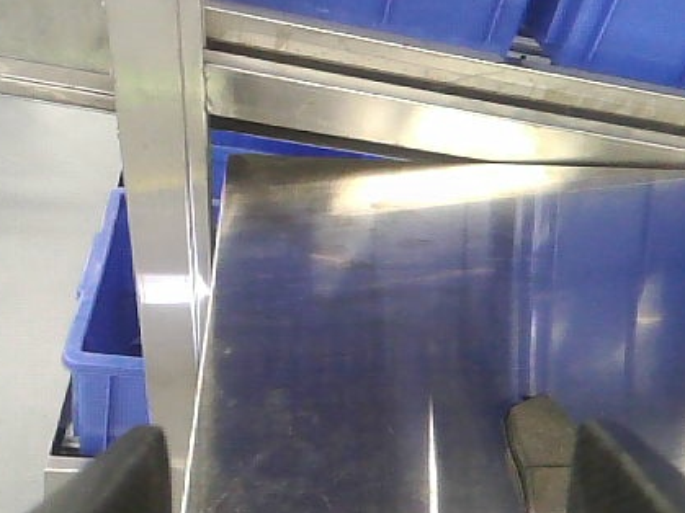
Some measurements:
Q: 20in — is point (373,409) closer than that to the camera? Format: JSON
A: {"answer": true}
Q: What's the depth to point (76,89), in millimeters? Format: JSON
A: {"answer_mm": 651}
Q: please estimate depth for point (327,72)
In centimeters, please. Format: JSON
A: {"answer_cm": 63.5}
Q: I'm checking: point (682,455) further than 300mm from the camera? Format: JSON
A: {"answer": true}
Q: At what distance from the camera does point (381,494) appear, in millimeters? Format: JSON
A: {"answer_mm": 375}
